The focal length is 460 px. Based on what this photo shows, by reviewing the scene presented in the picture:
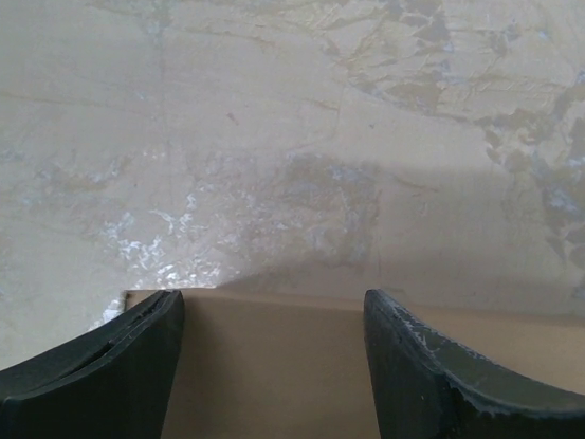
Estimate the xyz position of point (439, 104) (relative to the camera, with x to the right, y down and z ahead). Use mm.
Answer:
(112, -88, 346)

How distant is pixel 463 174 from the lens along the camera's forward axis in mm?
341

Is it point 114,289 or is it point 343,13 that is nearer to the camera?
point 114,289

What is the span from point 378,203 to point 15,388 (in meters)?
0.291

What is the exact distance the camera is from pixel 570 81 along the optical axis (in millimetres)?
349

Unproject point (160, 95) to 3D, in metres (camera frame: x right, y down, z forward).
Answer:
(-0.100, -0.094, 0.346)

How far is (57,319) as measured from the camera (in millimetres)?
328

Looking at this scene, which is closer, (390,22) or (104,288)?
(104,288)

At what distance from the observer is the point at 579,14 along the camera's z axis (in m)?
0.354

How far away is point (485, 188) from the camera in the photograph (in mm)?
340

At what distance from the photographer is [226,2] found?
0.353 metres

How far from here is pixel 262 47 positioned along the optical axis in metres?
0.350

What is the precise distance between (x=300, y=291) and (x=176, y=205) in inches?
4.39

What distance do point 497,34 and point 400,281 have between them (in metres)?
0.208

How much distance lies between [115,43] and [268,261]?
20.4cm

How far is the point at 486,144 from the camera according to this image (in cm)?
34.3

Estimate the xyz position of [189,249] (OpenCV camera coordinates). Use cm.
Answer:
(-7.5, 2.2, 33.4)

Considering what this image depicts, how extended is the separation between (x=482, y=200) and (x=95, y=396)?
316mm

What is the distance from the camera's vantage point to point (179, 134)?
0.342 m

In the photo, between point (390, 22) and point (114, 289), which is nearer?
point (114, 289)

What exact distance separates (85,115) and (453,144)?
27.9 centimetres
